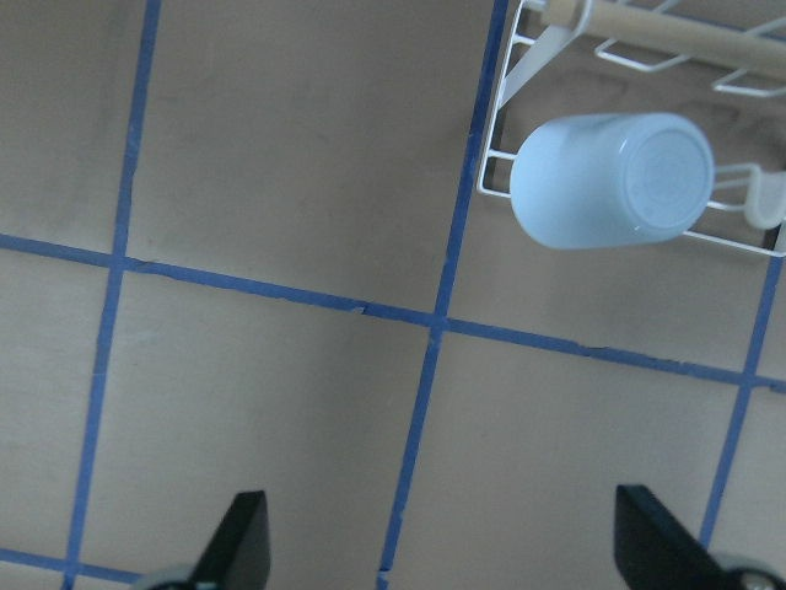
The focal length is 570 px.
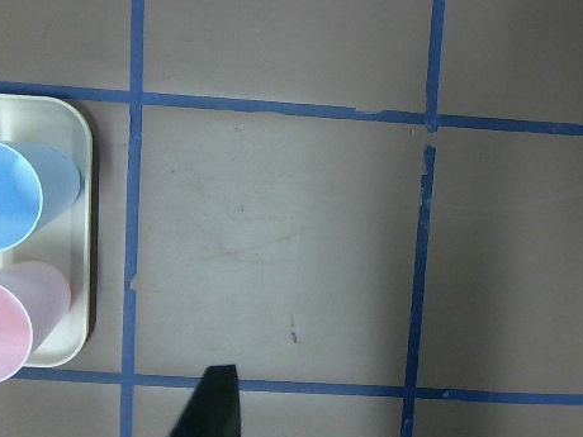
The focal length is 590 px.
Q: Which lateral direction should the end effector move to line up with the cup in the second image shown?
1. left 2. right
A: 1
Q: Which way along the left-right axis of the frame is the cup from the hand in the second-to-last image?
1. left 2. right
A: 2
